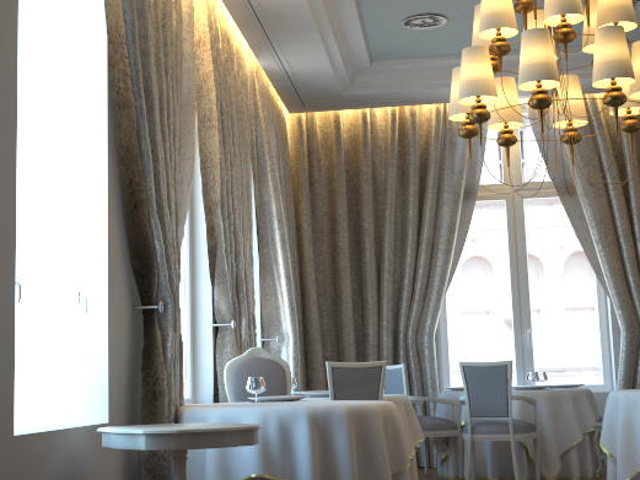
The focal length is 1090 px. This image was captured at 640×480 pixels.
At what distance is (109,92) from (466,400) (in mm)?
4935

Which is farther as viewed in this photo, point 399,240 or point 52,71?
point 399,240

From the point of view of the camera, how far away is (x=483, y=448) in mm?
10610

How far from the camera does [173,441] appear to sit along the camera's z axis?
5076 mm

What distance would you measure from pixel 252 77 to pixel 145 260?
4.53m

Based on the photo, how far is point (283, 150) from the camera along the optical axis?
11.9 metres

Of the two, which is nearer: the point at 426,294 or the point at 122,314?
the point at 122,314

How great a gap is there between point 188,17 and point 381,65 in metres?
3.94

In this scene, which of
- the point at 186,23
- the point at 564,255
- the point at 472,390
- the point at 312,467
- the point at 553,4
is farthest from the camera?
the point at 564,255

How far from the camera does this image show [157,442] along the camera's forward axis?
5080 millimetres

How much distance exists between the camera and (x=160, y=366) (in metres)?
6.49

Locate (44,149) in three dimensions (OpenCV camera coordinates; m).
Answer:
(-1.62, -0.53, 6.29)

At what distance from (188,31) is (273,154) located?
3.05 meters

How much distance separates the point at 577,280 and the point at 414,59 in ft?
27.7

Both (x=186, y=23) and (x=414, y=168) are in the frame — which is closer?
(x=186, y=23)

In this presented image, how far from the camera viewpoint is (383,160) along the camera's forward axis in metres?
12.7

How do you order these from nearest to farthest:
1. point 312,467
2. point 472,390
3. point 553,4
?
point 312,467
point 553,4
point 472,390

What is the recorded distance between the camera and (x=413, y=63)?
11.6m

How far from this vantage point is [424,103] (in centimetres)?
1251

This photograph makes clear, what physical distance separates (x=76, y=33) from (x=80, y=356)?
6.25 feet

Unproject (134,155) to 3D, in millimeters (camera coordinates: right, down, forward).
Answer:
(-1097, -501, 6375)

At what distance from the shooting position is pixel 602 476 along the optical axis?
10.7 metres

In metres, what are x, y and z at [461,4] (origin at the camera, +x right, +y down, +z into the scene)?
(1.28, -2.15, 9.96)
